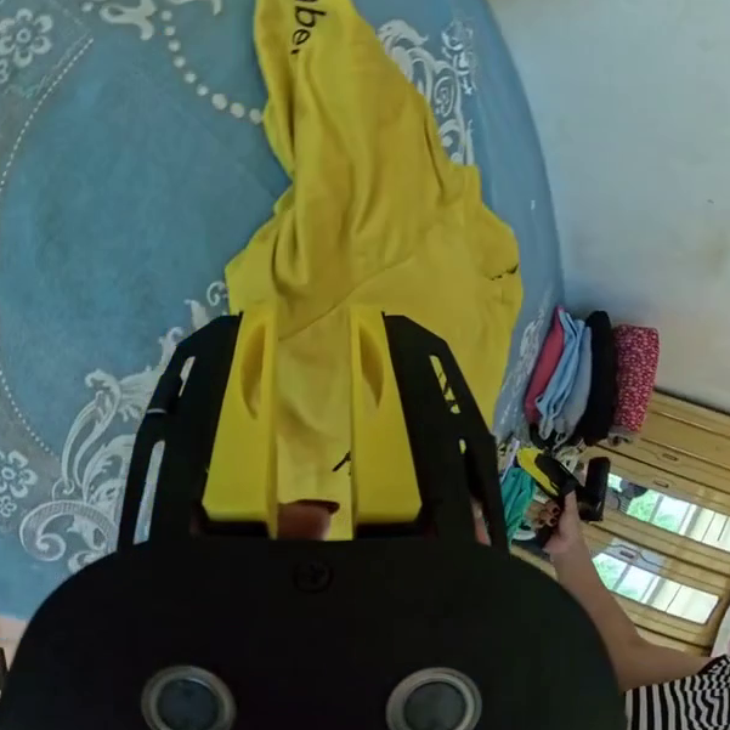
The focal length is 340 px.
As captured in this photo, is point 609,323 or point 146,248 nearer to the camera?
point 146,248

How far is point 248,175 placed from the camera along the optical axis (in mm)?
213

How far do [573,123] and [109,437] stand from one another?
0.931m

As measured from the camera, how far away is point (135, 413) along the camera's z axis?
209 millimetres

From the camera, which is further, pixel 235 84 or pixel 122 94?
pixel 235 84

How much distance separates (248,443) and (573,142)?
900 millimetres

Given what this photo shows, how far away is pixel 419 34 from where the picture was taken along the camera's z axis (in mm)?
286

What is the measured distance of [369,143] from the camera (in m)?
0.266

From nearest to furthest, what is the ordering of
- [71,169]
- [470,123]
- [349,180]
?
[71,169]
[349,180]
[470,123]

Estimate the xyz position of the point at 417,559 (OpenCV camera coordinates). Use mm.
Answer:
(10, 34, 56)

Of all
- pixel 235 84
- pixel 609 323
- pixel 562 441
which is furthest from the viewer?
pixel 562 441

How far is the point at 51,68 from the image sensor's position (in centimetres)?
8.7

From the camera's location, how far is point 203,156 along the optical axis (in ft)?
0.600

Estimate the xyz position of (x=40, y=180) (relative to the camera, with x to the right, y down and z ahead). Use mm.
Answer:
(-179, -98, 114)

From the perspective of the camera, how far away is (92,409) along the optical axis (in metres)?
0.184

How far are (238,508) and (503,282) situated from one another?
2.061ft

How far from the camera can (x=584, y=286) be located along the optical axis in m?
1.120

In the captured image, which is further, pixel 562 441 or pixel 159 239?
pixel 562 441

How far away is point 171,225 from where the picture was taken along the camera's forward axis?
0.610 ft

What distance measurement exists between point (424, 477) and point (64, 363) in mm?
218

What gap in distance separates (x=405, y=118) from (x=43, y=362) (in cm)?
38.4

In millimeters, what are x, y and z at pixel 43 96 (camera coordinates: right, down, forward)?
(-176, -145, 92)
